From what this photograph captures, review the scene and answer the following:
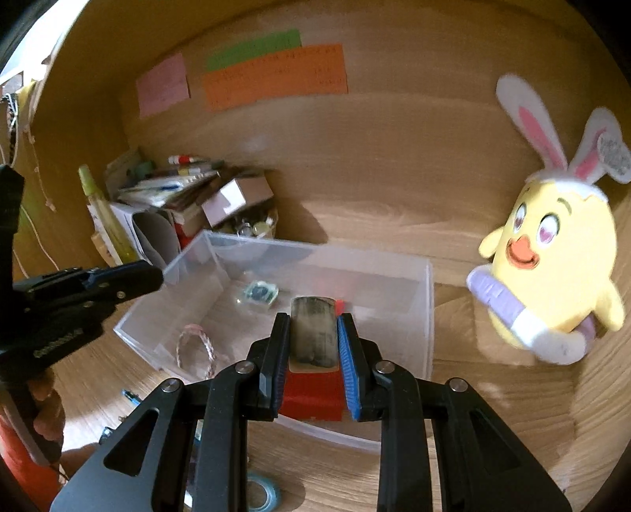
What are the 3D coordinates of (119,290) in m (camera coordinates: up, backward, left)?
(-0.018, -0.121, 0.123)

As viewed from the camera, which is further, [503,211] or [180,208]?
[180,208]

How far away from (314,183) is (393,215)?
11.2 centimetres

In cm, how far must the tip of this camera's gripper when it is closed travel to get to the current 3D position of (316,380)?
7.3

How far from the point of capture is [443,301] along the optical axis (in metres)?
0.25

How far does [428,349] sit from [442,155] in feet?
0.69

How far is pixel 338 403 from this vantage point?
15.9 centimetres

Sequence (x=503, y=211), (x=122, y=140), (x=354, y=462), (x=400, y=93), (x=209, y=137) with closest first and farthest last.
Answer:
(x=354, y=462) < (x=400, y=93) < (x=503, y=211) < (x=209, y=137) < (x=122, y=140)

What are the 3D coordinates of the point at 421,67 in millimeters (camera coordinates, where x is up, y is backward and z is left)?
(202, -173, -115)

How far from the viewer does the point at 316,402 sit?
0.531ft

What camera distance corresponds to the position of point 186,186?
0.856ft

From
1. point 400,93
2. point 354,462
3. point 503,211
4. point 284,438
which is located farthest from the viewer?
point 503,211

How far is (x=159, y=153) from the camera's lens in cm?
36.6

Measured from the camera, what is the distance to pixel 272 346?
0.283 feet

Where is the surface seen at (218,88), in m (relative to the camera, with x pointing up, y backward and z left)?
(0.244, -0.260, 0.129)

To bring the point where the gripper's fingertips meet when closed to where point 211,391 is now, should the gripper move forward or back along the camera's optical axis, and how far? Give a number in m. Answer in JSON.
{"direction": "back", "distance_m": 0.069}

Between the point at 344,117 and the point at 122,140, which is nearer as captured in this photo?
the point at 344,117

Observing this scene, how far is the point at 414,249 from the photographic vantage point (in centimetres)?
31.6

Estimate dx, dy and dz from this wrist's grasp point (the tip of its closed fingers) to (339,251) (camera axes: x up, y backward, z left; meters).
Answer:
(0.047, -0.098, -0.026)

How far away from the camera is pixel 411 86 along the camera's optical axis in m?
0.19

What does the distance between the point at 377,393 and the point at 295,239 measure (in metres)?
0.33

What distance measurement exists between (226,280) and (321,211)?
16.1cm

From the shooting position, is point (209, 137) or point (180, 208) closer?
point (180, 208)

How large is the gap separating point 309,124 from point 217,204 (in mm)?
154

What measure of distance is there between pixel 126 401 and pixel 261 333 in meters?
0.19

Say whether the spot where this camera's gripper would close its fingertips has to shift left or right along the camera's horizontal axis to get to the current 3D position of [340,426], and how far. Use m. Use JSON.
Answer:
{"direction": "right", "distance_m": 0.024}

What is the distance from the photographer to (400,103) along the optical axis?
8.24 inches
